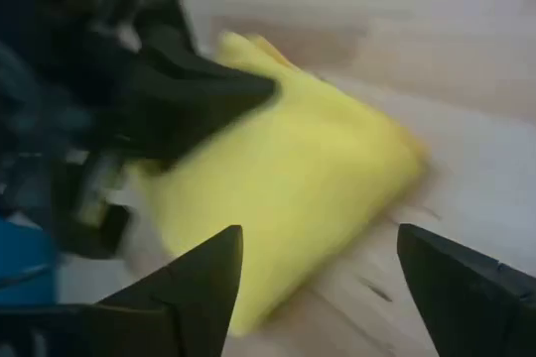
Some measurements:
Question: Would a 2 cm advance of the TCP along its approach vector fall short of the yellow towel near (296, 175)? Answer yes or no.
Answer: yes

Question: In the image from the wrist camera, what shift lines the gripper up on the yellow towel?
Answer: Correction is 0.8 cm to the left and 0.7 cm up.

